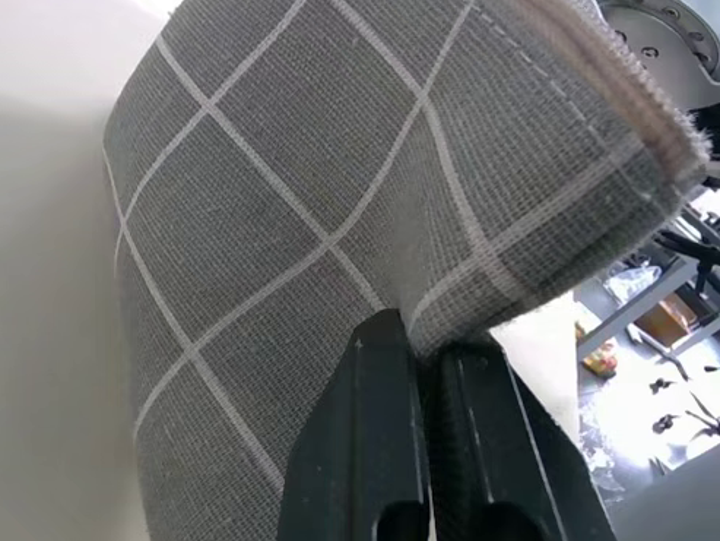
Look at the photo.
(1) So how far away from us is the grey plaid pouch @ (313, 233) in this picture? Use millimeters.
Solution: The camera is 116 mm from the grey plaid pouch @ (313, 233).
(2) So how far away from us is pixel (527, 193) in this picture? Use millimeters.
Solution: The camera is 68 mm from pixel (527, 193).
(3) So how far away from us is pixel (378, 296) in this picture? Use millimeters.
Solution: The camera is 102 mm from pixel (378, 296).
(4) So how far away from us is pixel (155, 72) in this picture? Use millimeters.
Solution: The camera is 158 mm from pixel (155, 72).
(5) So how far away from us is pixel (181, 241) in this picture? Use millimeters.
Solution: The camera is 132 mm from pixel (181, 241).
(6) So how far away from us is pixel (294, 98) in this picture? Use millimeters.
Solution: The camera is 125 mm from pixel (294, 98).
